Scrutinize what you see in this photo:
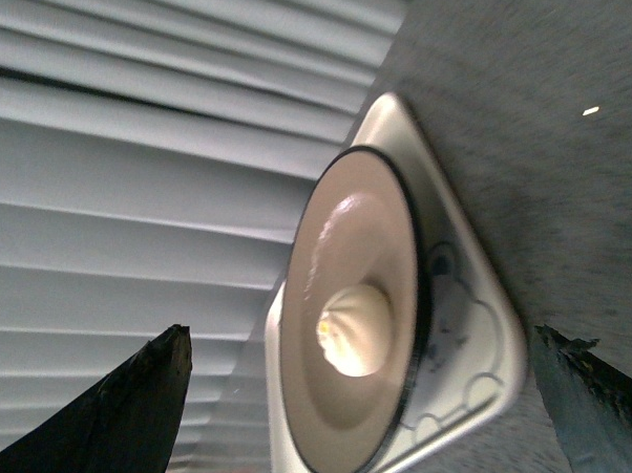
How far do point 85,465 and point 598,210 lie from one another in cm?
19.1

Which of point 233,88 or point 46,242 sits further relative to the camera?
point 46,242

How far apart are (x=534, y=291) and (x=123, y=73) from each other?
1.228 ft

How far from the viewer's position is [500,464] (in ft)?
0.627

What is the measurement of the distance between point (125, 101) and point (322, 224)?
0.232m

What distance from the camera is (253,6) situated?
345 millimetres

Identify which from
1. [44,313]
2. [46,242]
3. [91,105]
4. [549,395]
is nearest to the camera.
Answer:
[549,395]

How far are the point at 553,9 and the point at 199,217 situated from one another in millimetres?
399

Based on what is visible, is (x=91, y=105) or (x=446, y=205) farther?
(x=91, y=105)

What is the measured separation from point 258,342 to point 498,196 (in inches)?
20.48

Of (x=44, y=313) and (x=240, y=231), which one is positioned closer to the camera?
(x=240, y=231)

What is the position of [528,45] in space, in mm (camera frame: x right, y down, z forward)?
(114, -103, 224)

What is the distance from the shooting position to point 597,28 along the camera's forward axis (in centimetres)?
18.6

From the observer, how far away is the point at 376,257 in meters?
0.295

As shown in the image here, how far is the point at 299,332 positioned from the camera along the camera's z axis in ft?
1.210

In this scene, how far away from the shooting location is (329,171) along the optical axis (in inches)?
12.95

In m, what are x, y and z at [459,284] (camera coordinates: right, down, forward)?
(0.081, 0.027, 0.235)

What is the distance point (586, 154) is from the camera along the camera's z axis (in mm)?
180

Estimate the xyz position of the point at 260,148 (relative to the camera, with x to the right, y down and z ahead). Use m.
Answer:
(-0.058, -0.093, 0.442)

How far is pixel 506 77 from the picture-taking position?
0.771 ft

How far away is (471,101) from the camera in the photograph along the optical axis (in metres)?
0.260

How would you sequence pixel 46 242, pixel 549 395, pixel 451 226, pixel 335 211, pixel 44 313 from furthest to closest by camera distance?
pixel 44 313 → pixel 46 242 → pixel 335 211 → pixel 451 226 → pixel 549 395

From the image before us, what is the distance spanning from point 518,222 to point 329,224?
0.550ft
